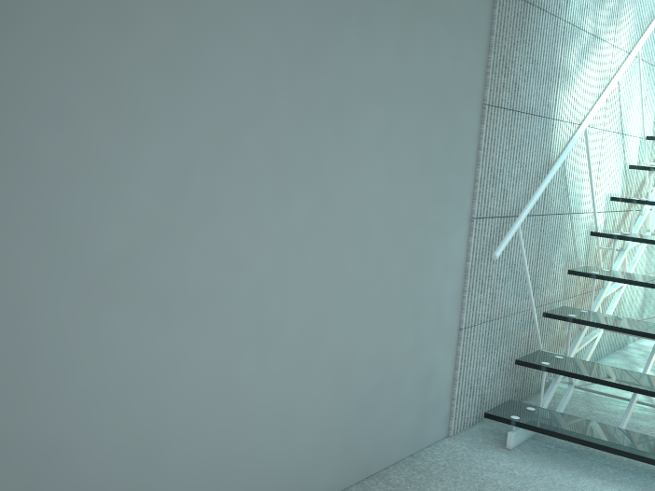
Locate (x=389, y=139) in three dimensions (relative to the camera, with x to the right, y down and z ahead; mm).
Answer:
(183, -312, 2426)

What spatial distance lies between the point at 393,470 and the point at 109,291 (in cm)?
134

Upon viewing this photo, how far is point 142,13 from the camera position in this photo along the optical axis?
1645 mm

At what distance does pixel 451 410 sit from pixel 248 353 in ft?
3.96

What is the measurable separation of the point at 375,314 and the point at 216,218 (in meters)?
0.77

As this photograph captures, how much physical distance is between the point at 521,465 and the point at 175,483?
1347 mm

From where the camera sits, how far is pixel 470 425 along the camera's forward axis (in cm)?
315

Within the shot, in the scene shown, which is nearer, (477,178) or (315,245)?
(315,245)

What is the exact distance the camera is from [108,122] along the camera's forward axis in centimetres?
162

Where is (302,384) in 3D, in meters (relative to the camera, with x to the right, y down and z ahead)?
(-0.07, 0.37, 2.26)

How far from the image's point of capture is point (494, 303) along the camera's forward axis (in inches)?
125

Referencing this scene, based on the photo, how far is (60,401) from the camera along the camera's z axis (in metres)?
1.63

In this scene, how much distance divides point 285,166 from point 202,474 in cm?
76

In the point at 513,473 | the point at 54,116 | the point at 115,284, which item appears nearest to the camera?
the point at 54,116

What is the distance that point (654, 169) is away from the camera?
12.9 ft

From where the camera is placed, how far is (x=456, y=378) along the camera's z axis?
2995 millimetres

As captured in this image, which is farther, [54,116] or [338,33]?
[338,33]

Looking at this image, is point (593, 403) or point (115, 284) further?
point (593, 403)

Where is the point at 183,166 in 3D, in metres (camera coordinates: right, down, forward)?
(-0.31, -0.17, 1.79)

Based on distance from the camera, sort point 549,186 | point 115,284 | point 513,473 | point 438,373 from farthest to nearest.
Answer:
point 549,186, point 438,373, point 513,473, point 115,284

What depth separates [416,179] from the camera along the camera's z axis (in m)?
2.58

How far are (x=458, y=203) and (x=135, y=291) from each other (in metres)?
1.41

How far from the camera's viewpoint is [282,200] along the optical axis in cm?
207
